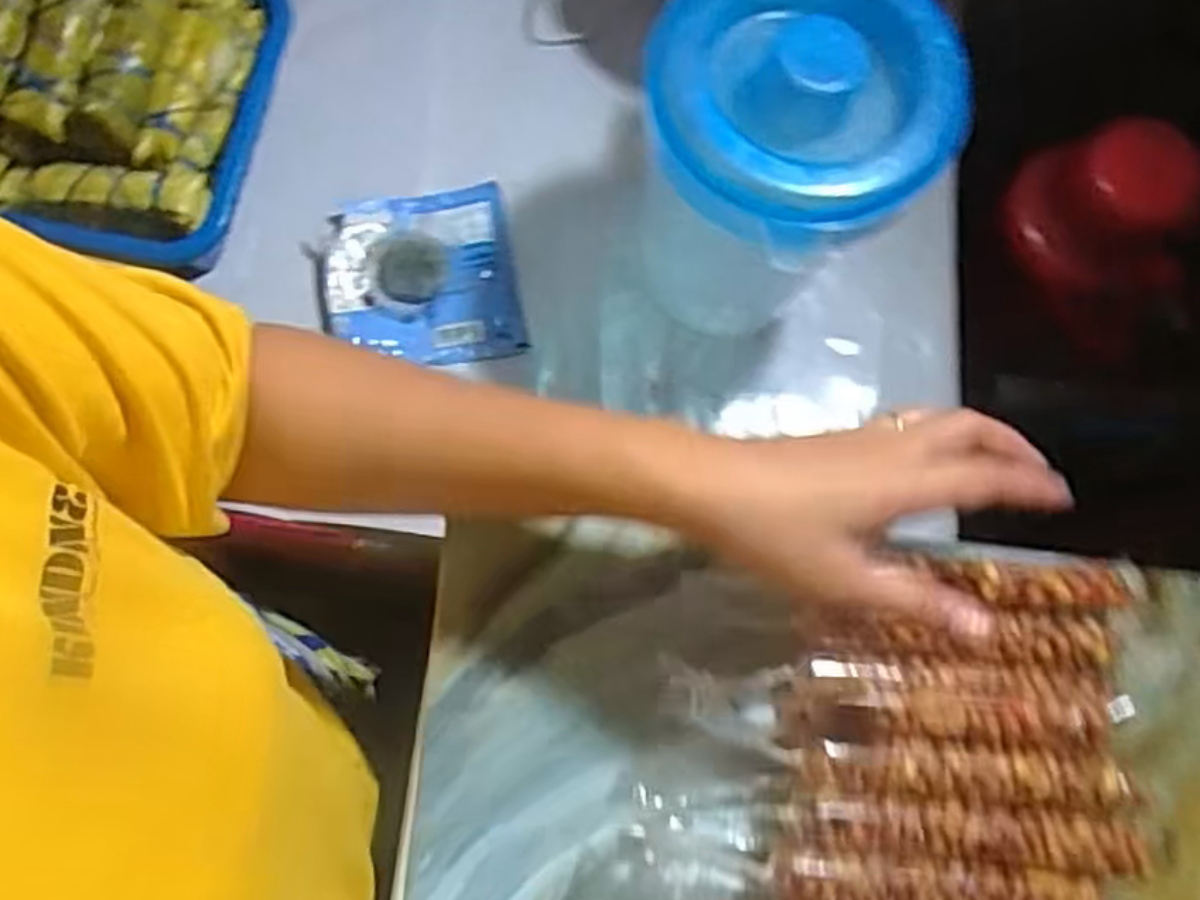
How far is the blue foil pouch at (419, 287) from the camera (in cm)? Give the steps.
Opposite edges: (314, 276), (516, 276)
Physical span ≈ 15.2 cm
Span in pixels = 516 - 314 = 202 px
Focal length ≈ 990 px
Distance = focal length · physical span / span in pixels = 990 · 15.2 / 202 = 74.5 cm
